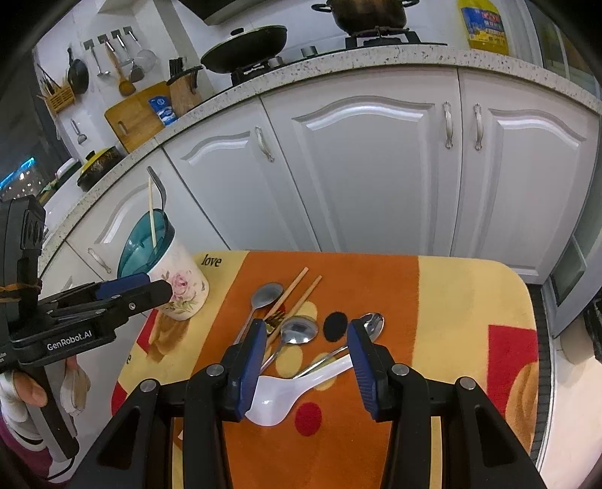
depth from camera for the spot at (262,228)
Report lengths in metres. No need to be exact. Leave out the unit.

0.84

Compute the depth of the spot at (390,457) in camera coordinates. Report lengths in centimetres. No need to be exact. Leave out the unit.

4

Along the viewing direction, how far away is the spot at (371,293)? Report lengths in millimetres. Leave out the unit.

259

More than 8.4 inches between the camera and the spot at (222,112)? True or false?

True.

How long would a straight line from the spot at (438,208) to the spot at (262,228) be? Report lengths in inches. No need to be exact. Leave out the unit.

24

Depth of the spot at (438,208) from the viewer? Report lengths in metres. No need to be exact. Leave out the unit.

0.52

